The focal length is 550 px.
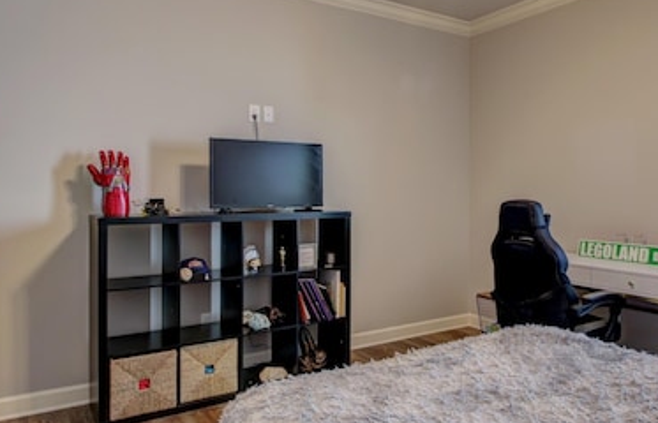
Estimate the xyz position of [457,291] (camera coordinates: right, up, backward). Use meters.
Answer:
(1.11, -0.68, -4.57)

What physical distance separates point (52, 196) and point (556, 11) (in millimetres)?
3464

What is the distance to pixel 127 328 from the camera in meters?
3.32

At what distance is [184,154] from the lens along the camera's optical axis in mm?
3482

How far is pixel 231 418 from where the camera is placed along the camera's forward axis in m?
1.54

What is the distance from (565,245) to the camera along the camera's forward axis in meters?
3.77

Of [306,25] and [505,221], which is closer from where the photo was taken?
[505,221]

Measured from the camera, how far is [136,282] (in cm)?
313

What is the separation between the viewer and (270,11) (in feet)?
12.2

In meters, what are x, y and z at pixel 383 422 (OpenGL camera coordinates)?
(0.14, -0.52, -1.35)

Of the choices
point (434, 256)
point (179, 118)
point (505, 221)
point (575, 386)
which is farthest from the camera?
point (434, 256)

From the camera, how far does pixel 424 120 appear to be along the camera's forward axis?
4.35m

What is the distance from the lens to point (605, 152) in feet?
11.4

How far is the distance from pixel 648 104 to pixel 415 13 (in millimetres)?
1887

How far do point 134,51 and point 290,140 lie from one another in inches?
42.4

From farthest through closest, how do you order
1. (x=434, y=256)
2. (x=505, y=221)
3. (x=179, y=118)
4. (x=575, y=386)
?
(x=434, y=256)
(x=179, y=118)
(x=505, y=221)
(x=575, y=386)

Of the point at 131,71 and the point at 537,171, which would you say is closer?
the point at 131,71

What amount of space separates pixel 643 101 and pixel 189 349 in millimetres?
3089

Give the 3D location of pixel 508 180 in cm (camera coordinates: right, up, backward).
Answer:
(144, 25, -420)

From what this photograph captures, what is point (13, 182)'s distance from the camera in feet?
10.1

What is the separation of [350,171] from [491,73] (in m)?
1.48

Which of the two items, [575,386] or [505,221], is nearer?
[575,386]

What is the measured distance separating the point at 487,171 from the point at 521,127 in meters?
0.49
